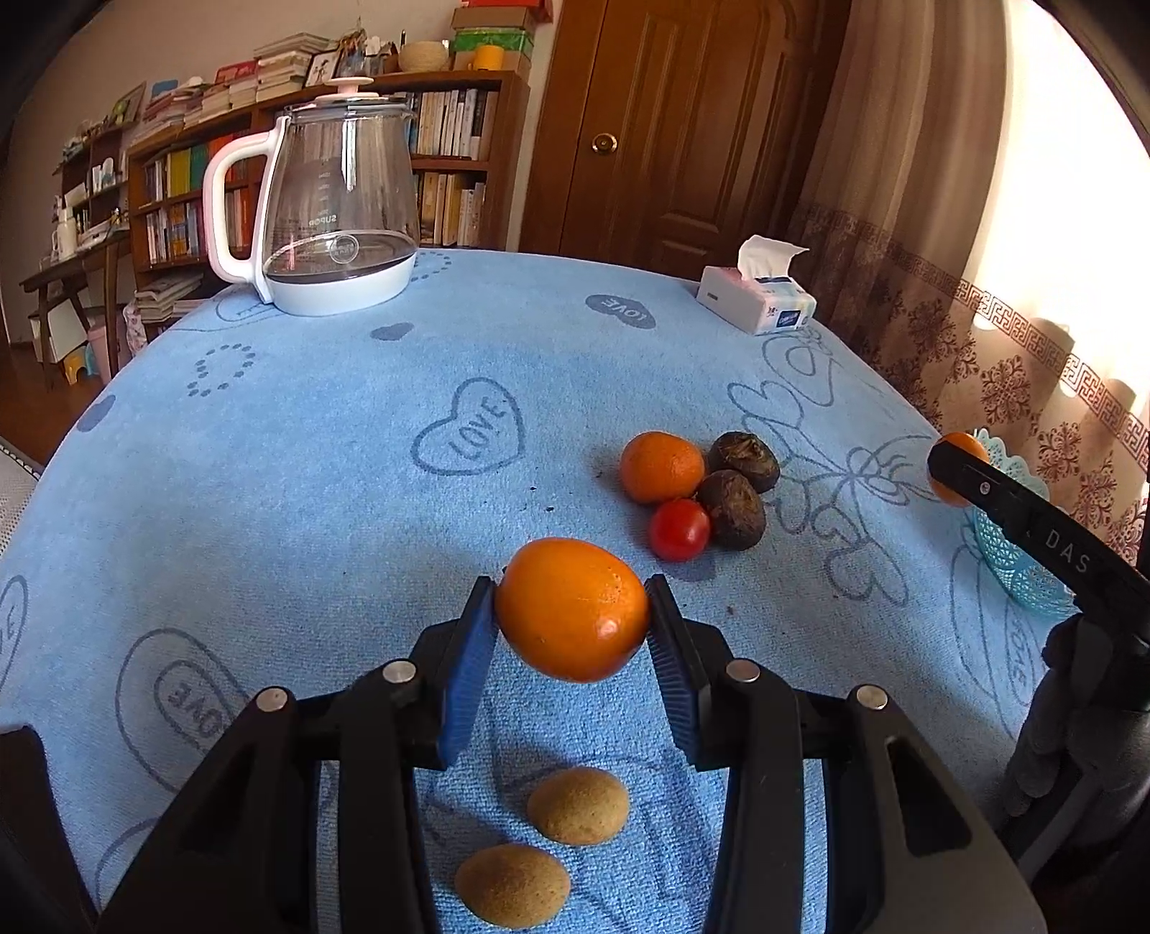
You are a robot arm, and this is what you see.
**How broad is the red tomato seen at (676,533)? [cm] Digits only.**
2.7

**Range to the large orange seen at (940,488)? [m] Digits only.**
0.156

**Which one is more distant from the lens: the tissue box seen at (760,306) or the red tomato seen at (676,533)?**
tissue box

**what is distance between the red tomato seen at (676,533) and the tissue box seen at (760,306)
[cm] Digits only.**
33.8

